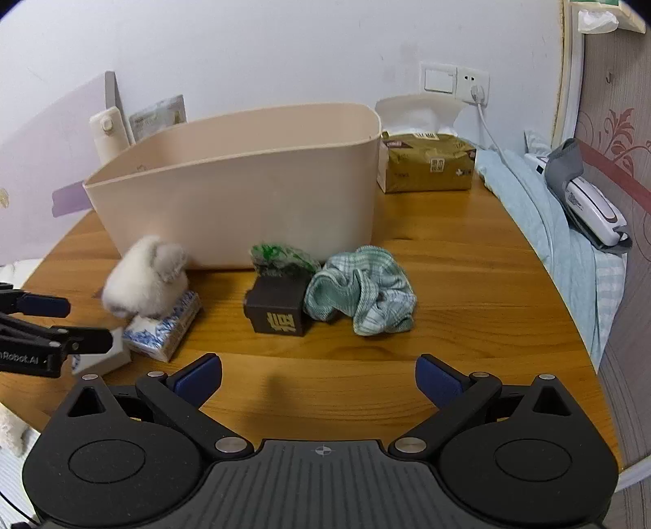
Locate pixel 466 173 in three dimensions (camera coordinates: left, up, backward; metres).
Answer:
(-0.200, 0.158, -0.372)

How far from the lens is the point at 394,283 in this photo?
0.752ft

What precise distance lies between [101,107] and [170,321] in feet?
2.518

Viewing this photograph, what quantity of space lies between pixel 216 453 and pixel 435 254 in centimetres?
28.0

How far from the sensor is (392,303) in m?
0.211

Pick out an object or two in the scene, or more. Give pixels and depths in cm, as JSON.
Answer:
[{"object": "light blue cover", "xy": [562, 228], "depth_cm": 37.6}, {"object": "beige plastic bin", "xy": [240, 195], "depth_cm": 21.8}, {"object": "brown tissue pack", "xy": [427, 163], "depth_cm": 35.6}, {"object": "dark cube box", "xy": [279, 309], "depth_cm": 21.0}, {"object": "fluffy white plush toy", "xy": [143, 281], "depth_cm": 19.0}, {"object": "green foil packet", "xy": [281, 256], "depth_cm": 21.9}]

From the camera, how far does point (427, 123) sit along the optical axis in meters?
0.366

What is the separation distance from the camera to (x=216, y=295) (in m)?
0.269

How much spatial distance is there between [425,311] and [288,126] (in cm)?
29.0

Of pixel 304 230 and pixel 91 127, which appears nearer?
pixel 304 230

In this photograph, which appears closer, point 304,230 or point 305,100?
point 304,230

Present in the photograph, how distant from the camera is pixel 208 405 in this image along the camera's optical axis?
0.188 metres

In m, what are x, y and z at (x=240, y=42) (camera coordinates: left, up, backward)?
(0.192, 0.564, -0.517)

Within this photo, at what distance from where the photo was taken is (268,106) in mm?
631

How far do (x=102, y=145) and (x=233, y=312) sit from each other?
450 mm

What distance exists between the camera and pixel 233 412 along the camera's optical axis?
7.28 inches

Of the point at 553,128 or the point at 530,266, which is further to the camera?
the point at 553,128

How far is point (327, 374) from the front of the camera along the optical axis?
0.668ft
